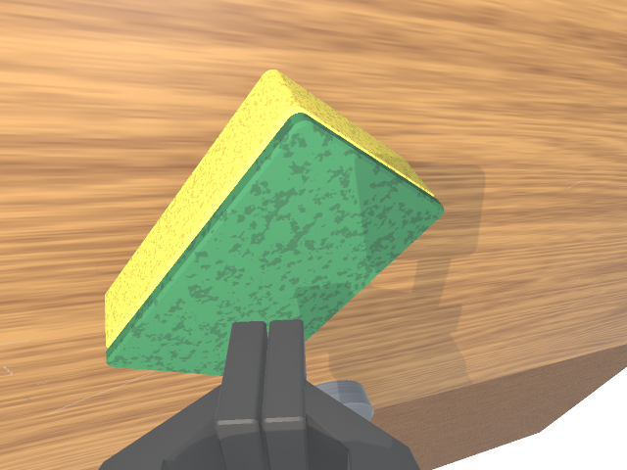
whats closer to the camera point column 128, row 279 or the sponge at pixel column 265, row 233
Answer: the sponge at pixel column 265, row 233
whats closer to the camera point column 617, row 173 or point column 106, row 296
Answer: point column 106, row 296
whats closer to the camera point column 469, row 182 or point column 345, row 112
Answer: point column 345, row 112
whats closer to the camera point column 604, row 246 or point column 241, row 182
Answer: point column 241, row 182
